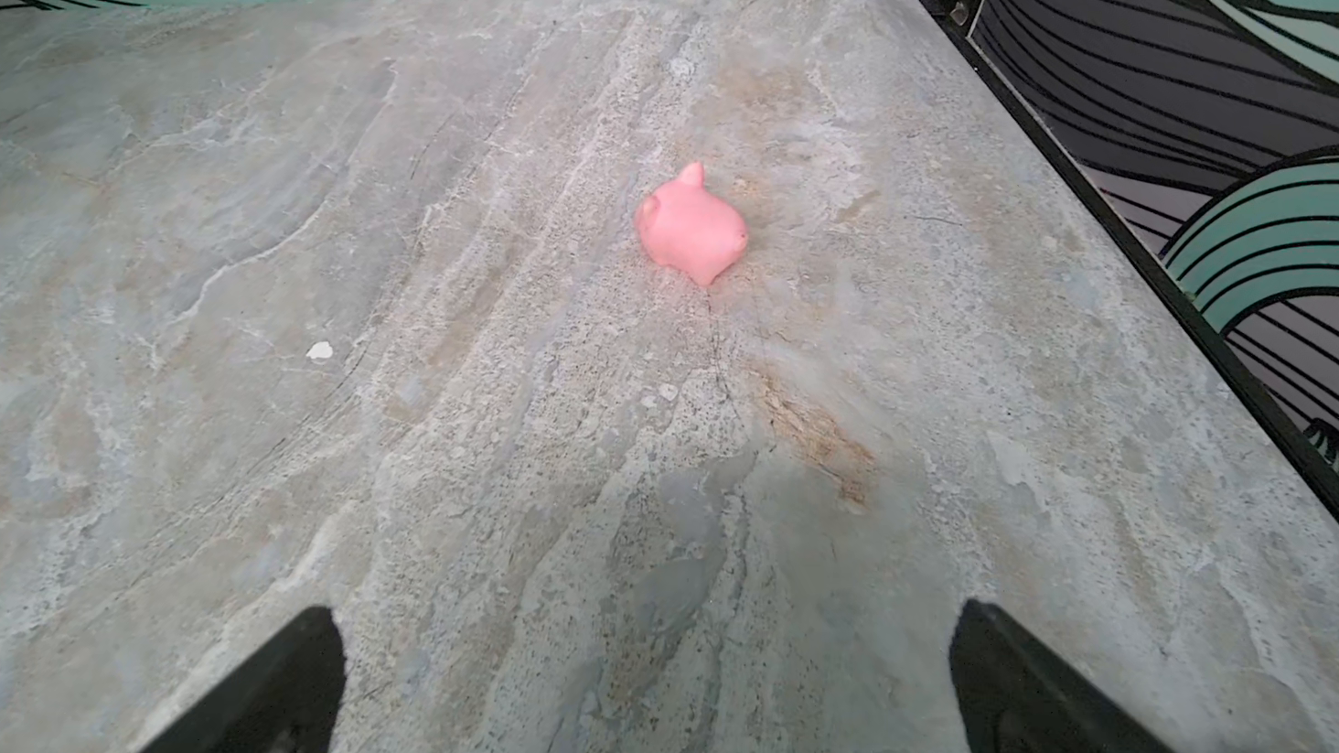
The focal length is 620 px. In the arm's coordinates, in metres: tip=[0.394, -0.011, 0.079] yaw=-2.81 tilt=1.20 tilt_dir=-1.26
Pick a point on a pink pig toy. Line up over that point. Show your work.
Pink pig toy: at (689, 225)
Going straight down, the gripper lands at: (626, 728)
Offset right in the picture ≈ 0.022 m
Offset up in the picture ≈ 0.140 m
Picture right, in the arm's axes = (cos(yaw), sin(yaw)) = (cos(-2.81), sin(-2.81)) = (-0.946, -0.326)
Picture up, in the arm's axes = (-sin(yaw), cos(yaw)) = (0.326, -0.946)
Move = offset right × picture right + offset up × picture up = 0.022 × (-0.946, -0.326) + 0.140 × (0.326, -0.946) = (0.025, -0.140) m
New position = tip + move = (0.394, -0.011) + (0.025, -0.140) = (0.419, -0.151) m
Distance to move = √(0.025² + (-0.140)²) = 0.142 m
Lined up to begin with (within 0.02 m)? 0.142 ≥ 0.02, so no
